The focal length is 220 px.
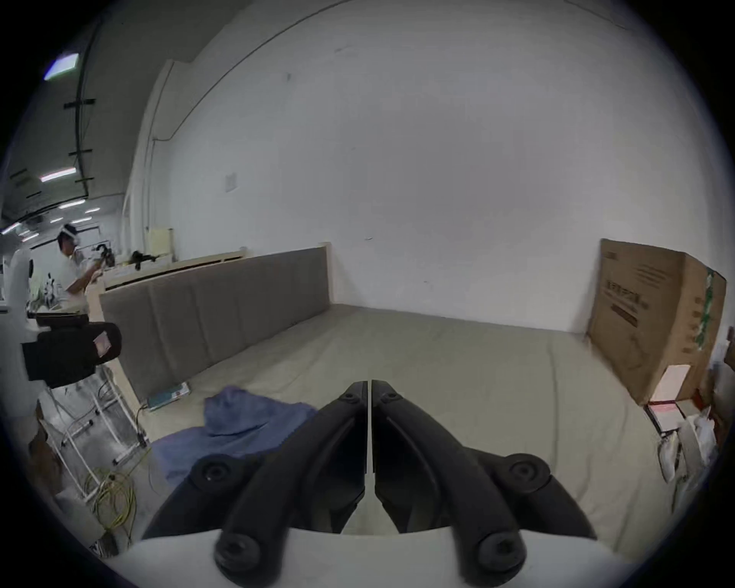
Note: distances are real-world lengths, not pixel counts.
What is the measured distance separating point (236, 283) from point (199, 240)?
2.203 metres

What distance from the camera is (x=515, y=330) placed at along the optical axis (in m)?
0.865

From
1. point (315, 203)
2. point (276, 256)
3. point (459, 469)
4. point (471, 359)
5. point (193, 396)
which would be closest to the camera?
point (459, 469)

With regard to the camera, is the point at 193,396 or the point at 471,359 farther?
the point at 471,359

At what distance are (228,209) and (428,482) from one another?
7.470ft

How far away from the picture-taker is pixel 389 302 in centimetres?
121.4

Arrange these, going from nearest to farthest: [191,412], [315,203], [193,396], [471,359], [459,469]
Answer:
[459,469] < [191,412] < [193,396] < [471,359] < [315,203]

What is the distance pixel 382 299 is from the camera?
1.231 m

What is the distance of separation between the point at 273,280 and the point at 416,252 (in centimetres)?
70.0

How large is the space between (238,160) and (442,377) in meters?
2.182

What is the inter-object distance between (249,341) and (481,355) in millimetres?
902

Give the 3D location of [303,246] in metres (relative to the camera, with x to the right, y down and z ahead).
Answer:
(-0.422, -0.316, 1.383)

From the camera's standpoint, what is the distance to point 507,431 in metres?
0.369

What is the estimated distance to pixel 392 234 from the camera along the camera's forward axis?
110.3 cm

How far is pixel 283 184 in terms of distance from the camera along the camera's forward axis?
132.8 cm

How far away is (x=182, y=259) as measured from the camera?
2.568 m

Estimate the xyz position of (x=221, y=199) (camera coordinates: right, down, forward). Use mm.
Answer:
(-1448, -940, 1713)

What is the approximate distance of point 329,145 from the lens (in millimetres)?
1108

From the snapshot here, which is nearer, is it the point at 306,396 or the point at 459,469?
the point at 459,469

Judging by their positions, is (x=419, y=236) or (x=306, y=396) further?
(x=419, y=236)

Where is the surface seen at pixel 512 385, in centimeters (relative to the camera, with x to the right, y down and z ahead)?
(43.5, 27.2, 52.1)

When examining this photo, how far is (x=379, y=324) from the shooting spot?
3.342 ft

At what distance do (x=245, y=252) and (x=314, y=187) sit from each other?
91.3 cm
